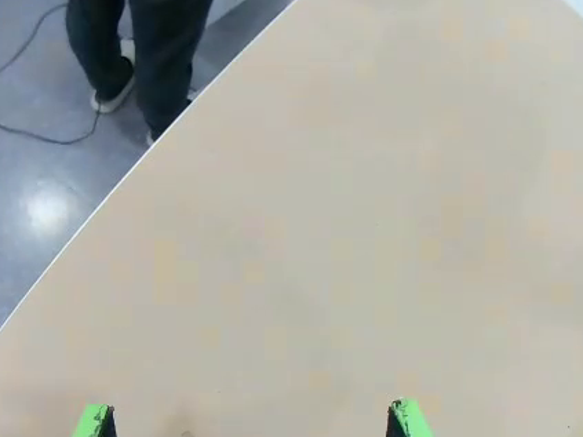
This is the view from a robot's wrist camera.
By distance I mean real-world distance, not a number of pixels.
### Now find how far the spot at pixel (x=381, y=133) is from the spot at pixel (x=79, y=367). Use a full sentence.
A straight line from the spot at pixel (x=79, y=367) to the spot at pixel (x=381, y=133) would be 36.9cm long.

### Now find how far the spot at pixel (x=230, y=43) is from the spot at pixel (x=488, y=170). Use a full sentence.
A straight line from the spot at pixel (x=488, y=170) to the spot at pixel (x=230, y=43) would be 119.6cm long.

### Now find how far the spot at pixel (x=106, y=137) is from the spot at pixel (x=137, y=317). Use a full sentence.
A straight line from the spot at pixel (x=137, y=317) to the spot at pixel (x=106, y=137) would be 108.0cm long.

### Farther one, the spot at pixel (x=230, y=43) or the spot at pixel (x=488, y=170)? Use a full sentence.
Ranking the spot at pixel (x=230, y=43) and the spot at pixel (x=488, y=170) by depth, the farther comes out as the spot at pixel (x=230, y=43).

